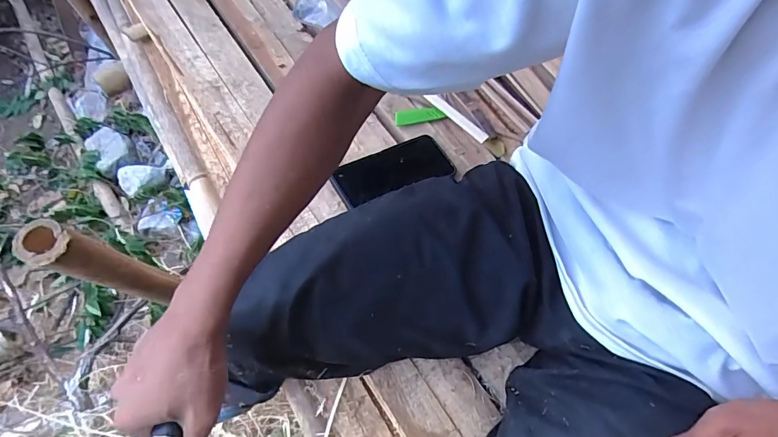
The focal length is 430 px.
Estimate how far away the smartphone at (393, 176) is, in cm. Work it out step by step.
Edge pixels: (334, 189), (444, 153)
True size across the line of sight ≈ 16.0 cm
Apparent size = √((444 - 334)² + (189 - 153)²) = 116 px
Distance from the camera = focal length · true size / apparent size = 430 · 16.0 / 116 = 59.3 cm
